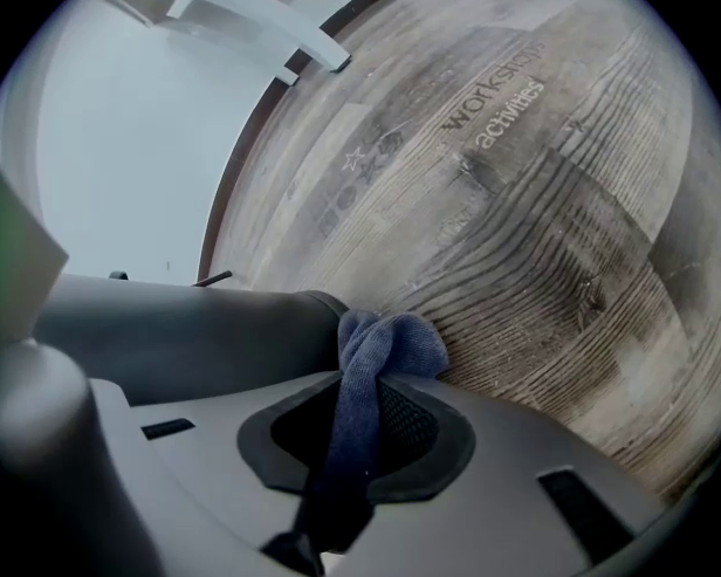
> what's the real distance pixel (450, 365) to pixel (516, 232)
(Unit: mm)
98 millimeters
> I'd like the distance from the camera to pixel (234, 183). (Unit: mm)
782 millimeters
> Work out how far pixel (450, 365) is from the camera's viewpoint. (Unit: mm)
109 millimeters
> From where this photo was taken, how far away is pixel (265, 191)? (Unit: mm)
389 millimeters
